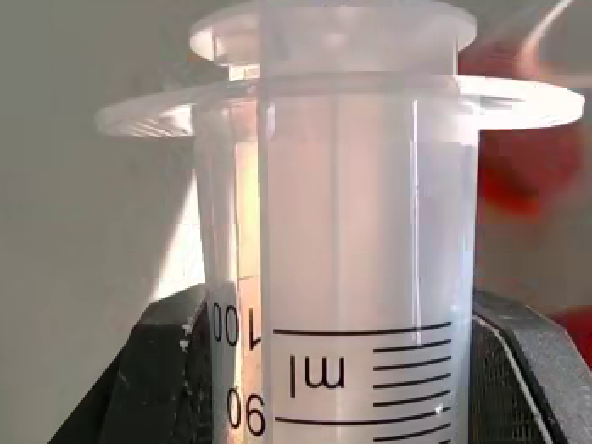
<question>Checking: how far is the point at x=472, y=158 from my camera right now? Answer in a sentence.</question>
<answer>That's 8.9 centimetres.</answer>
<question>Let me know the depth of the point at x=351, y=410. Tell me briefly.</question>
<answer>Depth: 8.0 centimetres.</answer>
<question>Find the distance between the point at x=217, y=49 and the camera. Tell me briefly.</question>
<answer>About 9.5 centimetres.</answer>
<question>How far off is the point at x=311, y=434 from whoever took this picture? Tell me briefly.</question>
<answer>Looks like 8.1 centimetres.</answer>
<question>Work out how far the point at x=472, y=158 is from the point at x=351, y=410. Answer in a sentence.</question>
<answer>That's roughly 3.6 centimetres.</answer>
